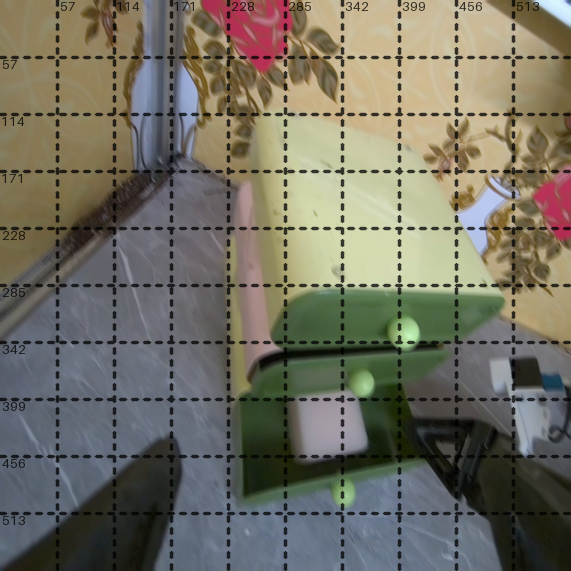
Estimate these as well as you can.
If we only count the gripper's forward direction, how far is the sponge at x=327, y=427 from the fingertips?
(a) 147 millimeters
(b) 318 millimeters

a

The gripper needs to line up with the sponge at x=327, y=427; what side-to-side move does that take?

Right: 1 millimeter.

